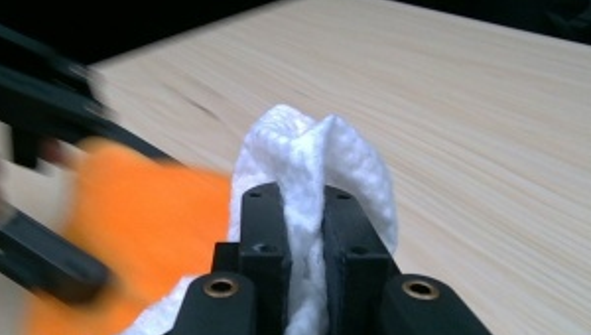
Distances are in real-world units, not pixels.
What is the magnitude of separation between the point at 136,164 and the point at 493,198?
0.221 m

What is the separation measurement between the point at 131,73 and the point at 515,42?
408 mm

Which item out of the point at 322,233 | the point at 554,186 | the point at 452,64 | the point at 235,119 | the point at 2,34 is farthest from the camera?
the point at 452,64

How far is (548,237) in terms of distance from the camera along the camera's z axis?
0.252 m

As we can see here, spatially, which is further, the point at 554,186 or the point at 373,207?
the point at 554,186

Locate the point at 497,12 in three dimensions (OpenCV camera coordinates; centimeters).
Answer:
(69.0, -53.1, 157.3)

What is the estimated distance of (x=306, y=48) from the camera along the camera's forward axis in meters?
0.489

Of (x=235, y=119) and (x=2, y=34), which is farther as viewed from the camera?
(x=235, y=119)

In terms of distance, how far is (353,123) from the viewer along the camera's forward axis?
0.358 meters

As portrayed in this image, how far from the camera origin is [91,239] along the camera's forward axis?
12.7 cm

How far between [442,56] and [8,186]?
0.414 meters

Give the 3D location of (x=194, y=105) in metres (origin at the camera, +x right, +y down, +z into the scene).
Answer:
(-0.096, -0.058, 0.397)

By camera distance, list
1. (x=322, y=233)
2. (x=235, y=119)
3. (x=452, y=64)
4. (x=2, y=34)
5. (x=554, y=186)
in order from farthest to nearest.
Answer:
(x=452, y=64), (x=235, y=119), (x=554, y=186), (x=2, y=34), (x=322, y=233)

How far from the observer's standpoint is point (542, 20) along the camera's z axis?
1.521m

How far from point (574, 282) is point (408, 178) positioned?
0.108m

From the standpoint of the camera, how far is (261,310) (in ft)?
0.243

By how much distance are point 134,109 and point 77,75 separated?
23.0 centimetres

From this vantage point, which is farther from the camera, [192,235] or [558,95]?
[558,95]

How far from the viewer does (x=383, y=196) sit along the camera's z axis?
116 mm

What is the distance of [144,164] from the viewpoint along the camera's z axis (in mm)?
156

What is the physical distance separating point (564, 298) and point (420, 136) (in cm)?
15.2

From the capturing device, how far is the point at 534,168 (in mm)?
302

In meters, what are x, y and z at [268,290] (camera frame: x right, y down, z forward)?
(-0.005, 0.021, 0.073)
